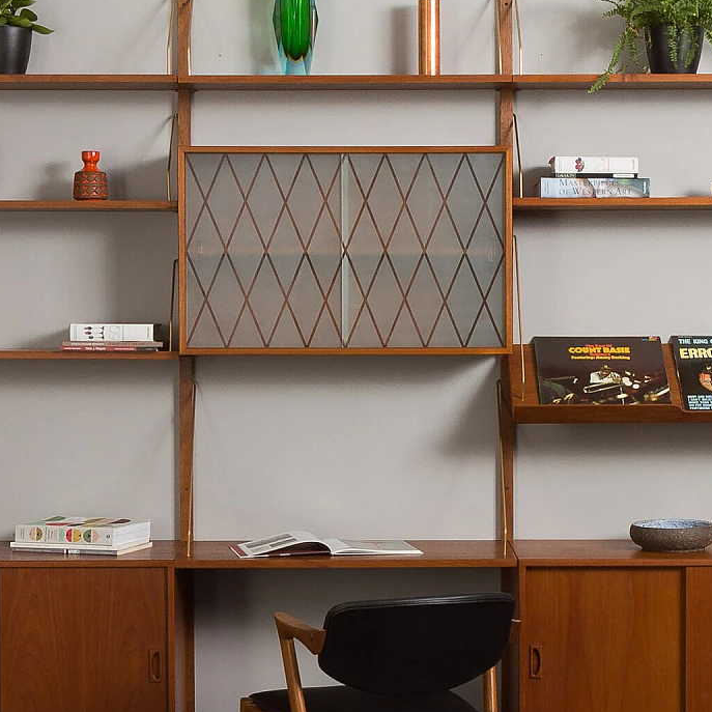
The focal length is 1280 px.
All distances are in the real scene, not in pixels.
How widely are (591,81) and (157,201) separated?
125 cm

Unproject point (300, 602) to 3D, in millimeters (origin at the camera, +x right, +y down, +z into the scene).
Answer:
(-164, 723, 3728)

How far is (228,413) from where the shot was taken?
3.72 m

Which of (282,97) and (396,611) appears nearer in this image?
(396,611)

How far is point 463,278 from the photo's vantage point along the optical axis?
351cm

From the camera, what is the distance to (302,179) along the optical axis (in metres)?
3.54

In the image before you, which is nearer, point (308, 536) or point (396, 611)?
point (396, 611)

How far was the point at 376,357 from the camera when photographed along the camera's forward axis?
368 centimetres

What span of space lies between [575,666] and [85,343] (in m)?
1.58

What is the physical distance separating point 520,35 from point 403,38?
0.34 meters

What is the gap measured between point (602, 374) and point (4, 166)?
181cm

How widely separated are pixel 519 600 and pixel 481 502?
1.46ft

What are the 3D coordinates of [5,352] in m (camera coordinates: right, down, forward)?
(-0.96, -0.01, 3.53)

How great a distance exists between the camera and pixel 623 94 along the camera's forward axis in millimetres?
3729

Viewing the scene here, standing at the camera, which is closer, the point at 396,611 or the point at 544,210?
the point at 396,611

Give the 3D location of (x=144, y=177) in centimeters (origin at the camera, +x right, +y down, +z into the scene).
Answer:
(-61, -51, 373)

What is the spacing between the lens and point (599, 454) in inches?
147

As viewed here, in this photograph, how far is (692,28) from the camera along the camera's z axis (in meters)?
3.61

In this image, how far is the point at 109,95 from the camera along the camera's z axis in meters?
3.74

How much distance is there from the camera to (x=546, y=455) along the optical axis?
3724 millimetres

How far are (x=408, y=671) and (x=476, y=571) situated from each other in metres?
0.82
